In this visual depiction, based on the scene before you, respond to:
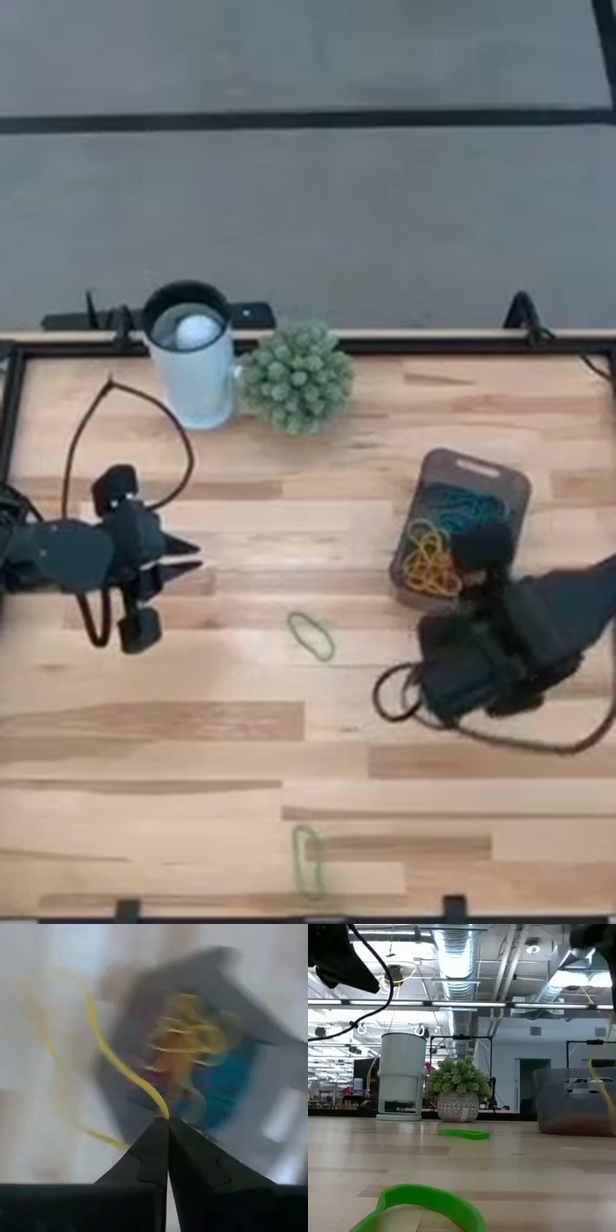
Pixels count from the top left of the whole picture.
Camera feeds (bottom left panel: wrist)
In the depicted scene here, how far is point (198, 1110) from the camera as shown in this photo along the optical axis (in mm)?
307

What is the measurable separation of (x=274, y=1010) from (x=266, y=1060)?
6.1cm

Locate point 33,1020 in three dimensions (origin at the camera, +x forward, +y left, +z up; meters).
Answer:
(0.211, 0.094, 0.045)

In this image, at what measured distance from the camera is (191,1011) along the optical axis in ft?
0.880

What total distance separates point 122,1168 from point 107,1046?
191mm

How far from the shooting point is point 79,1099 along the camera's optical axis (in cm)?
25.1

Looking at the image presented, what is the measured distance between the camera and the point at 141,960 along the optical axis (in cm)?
23.5

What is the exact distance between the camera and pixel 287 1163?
17.85 inches

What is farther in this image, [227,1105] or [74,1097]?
[227,1105]

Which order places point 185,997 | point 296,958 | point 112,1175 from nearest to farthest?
point 112,1175, point 185,997, point 296,958

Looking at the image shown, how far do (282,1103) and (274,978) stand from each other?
136 mm

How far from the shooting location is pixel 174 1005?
0.261 metres

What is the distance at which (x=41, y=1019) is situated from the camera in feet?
0.701

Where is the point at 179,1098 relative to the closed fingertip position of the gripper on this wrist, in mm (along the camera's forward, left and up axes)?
(179, -20, -2)

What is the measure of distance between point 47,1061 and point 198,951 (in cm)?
16.8

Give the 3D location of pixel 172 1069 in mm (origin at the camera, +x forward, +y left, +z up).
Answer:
(271, -17, 8)

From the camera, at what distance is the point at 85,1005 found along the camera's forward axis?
0.226 meters

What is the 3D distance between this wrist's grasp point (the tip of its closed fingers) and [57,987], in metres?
0.157

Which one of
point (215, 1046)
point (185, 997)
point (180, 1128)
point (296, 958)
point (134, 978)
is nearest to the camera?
point (180, 1128)

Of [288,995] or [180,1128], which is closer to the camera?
[180,1128]

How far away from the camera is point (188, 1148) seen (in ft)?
0.258

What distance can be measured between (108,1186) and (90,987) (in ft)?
0.694

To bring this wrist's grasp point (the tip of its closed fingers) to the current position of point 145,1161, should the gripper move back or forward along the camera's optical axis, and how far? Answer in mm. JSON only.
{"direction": "back", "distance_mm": 40}

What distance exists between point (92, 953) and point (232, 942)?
13.9cm

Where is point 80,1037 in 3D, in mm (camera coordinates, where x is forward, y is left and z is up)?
(233, 62, 34)

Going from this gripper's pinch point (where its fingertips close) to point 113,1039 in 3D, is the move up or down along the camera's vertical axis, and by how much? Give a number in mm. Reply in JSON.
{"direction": "up", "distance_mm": 53}

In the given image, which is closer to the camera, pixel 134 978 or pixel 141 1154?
pixel 141 1154
